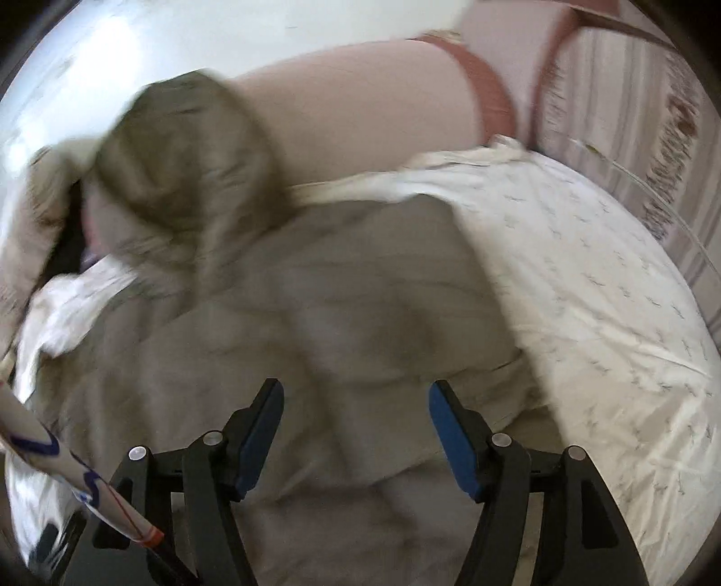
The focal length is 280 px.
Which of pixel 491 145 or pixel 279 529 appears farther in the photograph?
pixel 491 145

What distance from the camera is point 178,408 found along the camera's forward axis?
0.490 feet

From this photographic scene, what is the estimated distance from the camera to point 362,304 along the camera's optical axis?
0.559 feet

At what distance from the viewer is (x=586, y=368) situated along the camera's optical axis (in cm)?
15.9

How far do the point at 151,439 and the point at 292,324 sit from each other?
0.14 m

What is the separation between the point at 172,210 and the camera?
0.28m

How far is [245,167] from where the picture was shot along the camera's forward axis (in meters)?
0.24

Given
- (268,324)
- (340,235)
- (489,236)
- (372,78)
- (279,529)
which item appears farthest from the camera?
(372,78)

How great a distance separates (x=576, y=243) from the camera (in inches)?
8.98

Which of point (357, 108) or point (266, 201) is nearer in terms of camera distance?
point (266, 201)

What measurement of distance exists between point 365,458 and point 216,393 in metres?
0.10

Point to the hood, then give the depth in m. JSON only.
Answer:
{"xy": [180, 158], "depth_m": 0.257}

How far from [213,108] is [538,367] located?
385 millimetres

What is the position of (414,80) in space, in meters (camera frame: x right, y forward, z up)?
(0.084, 0.287, 0.331)

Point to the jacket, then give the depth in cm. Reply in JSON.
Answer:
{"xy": [316, 316], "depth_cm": 17.3}

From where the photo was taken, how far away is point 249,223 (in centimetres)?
25.8

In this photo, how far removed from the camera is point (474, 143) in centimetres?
34.3

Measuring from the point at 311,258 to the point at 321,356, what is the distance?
0.264ft

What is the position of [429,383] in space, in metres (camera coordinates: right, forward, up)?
(0.039, 0.140, -0.039)
